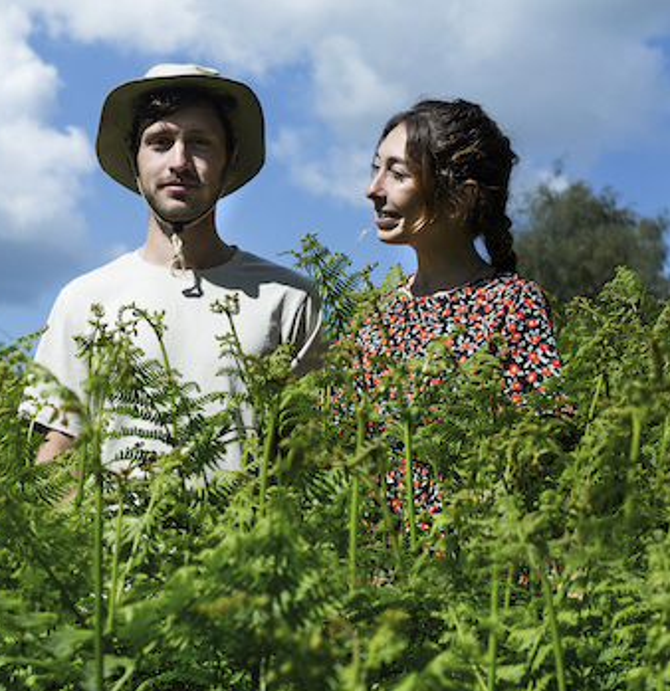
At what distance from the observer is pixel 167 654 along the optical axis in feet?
7.11

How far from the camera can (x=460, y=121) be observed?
200 inches

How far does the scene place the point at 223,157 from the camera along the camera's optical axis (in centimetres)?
506

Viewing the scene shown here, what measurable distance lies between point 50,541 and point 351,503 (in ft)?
1.99

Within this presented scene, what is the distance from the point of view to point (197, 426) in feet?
8.72

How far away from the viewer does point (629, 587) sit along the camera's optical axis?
2.22 meters

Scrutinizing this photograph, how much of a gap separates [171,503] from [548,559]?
2.92 feet

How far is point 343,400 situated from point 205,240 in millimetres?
2103

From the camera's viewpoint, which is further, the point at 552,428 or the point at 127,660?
the point at 552,428

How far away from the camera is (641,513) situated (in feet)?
7.15

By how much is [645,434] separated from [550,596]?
0.62 m

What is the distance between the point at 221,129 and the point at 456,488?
2788 mm

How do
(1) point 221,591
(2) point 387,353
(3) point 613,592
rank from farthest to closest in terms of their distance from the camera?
1. (2) point 387,353
2. (3) point 613,592
3. (1) point 221,591

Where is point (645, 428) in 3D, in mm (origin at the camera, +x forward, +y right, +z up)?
(2419, 639, -169)

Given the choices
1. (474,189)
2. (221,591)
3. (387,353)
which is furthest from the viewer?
(474,189)

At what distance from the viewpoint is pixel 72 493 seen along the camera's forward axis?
285cm

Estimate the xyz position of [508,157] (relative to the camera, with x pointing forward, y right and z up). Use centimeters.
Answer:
(524, 79, 86)

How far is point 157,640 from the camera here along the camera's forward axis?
208cm

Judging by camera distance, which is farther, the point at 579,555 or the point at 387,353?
the point at 387,353

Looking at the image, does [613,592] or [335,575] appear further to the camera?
[613,592]

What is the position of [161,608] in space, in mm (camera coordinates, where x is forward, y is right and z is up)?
(1930, -289, -436)

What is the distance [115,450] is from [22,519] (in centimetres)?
161

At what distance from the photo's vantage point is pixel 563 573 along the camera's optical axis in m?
2.30
